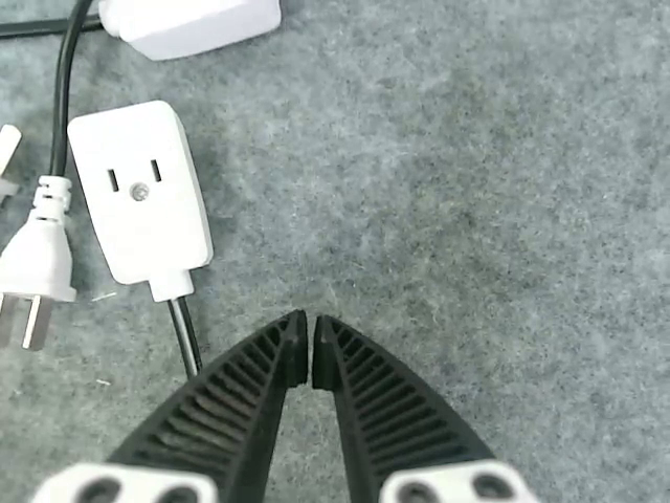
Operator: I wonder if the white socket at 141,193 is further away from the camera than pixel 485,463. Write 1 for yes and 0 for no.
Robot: 1
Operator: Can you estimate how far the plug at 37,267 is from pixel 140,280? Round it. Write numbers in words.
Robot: four centimetres
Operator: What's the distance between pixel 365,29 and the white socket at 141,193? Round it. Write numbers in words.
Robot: ten centimetres
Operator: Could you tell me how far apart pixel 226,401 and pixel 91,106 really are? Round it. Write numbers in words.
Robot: twelve centimetres
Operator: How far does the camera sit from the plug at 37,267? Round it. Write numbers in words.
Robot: fifteen centimetres
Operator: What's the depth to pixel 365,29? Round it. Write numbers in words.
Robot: eighteen centimetres
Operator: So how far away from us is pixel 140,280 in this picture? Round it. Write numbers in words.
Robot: fourteen centimetres
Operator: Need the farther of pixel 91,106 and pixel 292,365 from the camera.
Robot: pixel 91,106
